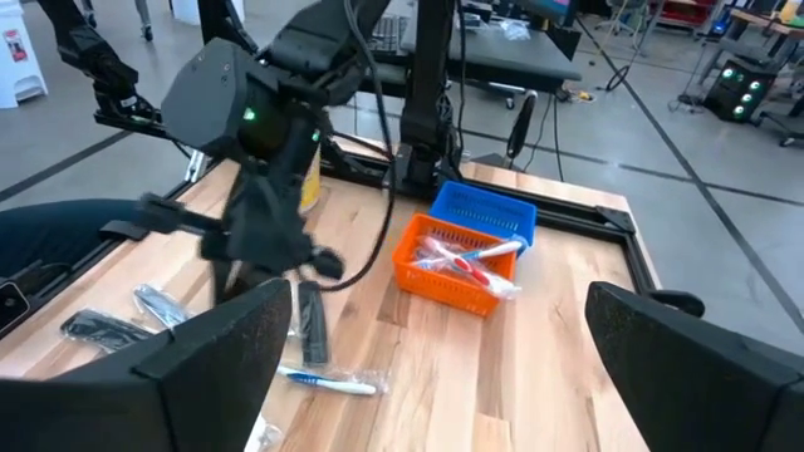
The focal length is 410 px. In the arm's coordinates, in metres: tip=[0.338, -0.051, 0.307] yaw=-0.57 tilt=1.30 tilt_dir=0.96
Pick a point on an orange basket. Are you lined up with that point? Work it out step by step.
Orange basket: pixel (427, 279)
Where the gripper would land if it went straight down: below the picture
Error right in the picture ~ 0.062 m
Error up in the picture ~ 0.301 m
Picture right, in the arm's axes = (cos(yaw), sin(yaw)) = (cos(-0.57), sin(-0.57)) = (0.842, -0.540)
Picture up, in the arm's axes = (-sin(yaw), cos(yaw)) = (0.540, 0.842)
Move = error right * picture right + error up * picture up = 0.062 * (0.842, -0.540) + 0.301 * (0.540, 0.842) = (0.215, 0.220) m
Goal = tip + move = (0.338, -0.051) + (0.215, 0.220) = (0.553, 0.169) m
Distance to move = sqrt(0.215**2 + 0.220**2) = 0.308 m
Lined up (within 0.02 m)? 0.308 >= 0.02, so no
